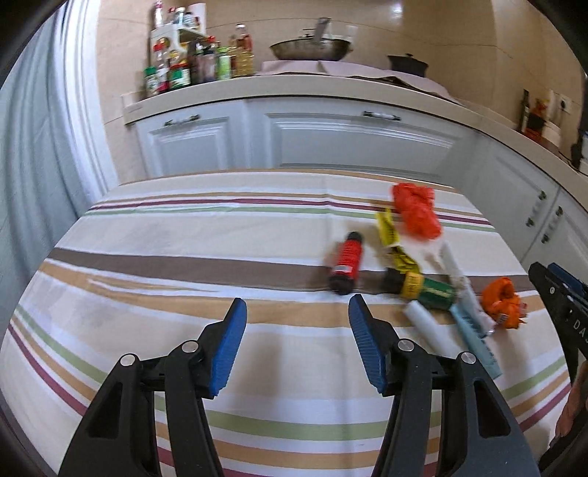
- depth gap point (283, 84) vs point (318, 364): 34.8 cm
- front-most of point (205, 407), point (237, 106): Point (205, 407)
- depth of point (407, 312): 16.1 cm
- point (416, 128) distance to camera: 57.2 cm
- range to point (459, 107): 48.4 cm
